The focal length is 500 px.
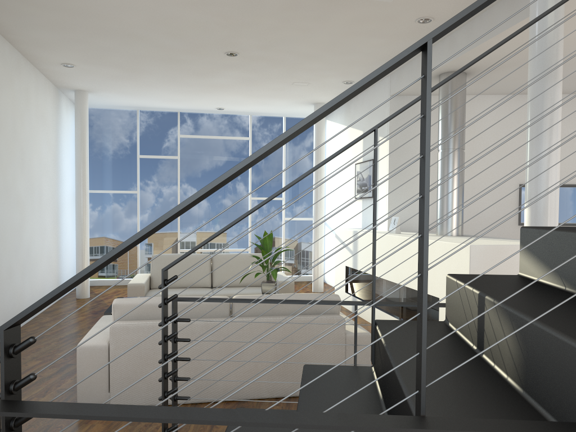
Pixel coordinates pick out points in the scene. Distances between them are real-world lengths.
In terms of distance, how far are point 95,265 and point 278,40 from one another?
3.51m

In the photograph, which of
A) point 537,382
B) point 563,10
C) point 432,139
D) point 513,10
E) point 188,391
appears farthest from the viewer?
point 432,139

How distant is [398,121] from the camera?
4993 mm

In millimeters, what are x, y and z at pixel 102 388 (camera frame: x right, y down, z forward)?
(-967, 832, 2602)

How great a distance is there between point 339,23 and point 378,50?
709mm

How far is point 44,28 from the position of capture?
3.76 meters

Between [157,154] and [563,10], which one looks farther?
[157,154]

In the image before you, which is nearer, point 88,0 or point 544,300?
point 544,300

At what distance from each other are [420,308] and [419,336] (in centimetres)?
5

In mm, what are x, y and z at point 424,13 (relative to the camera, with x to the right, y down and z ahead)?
(941, -1480, 3427)

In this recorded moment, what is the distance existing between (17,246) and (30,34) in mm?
1751

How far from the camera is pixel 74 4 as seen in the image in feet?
10.9

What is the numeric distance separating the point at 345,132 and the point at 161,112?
8.48 feet

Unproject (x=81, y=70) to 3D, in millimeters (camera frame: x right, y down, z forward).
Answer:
(-2028, -1558, 4904)

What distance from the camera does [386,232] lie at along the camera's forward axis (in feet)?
15.9

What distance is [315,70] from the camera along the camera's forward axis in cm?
482

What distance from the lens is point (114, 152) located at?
22.4ft

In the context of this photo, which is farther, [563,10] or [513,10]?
[513,10]

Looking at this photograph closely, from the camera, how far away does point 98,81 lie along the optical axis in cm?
531

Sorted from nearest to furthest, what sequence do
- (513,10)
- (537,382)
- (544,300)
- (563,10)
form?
(537,382) < (544,300) < (563,10) < (513,10)

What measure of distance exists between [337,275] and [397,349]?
4.30 meters

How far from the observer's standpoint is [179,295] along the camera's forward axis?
4.77 meters

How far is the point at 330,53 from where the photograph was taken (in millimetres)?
4316
